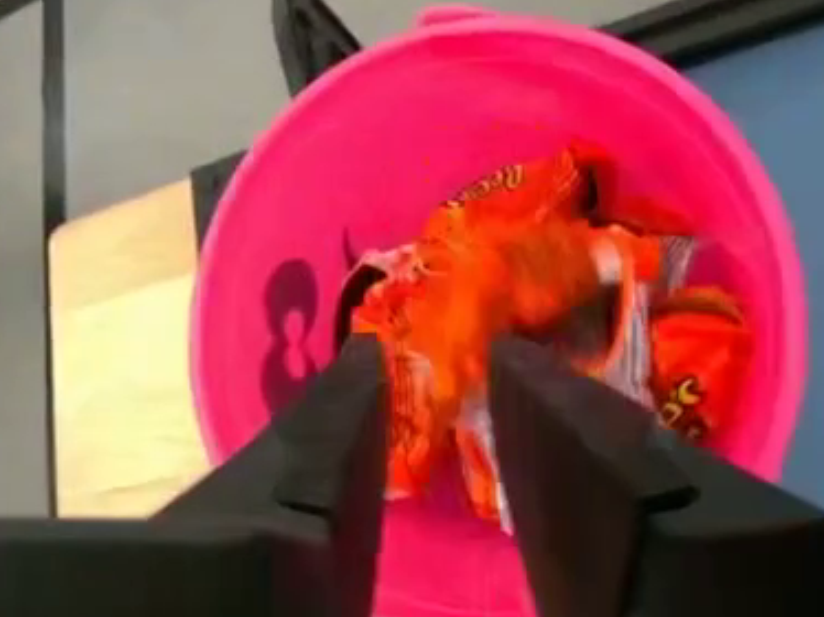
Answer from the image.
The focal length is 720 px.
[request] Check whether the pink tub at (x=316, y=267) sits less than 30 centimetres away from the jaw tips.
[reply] yes
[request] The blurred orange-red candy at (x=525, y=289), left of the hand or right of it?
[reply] right
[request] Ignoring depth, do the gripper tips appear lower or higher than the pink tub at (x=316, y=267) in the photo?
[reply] lower
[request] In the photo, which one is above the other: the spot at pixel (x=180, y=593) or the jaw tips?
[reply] the jaw tips
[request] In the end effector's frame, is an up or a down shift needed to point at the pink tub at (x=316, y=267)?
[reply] down
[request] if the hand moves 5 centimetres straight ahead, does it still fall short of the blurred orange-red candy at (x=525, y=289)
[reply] yes
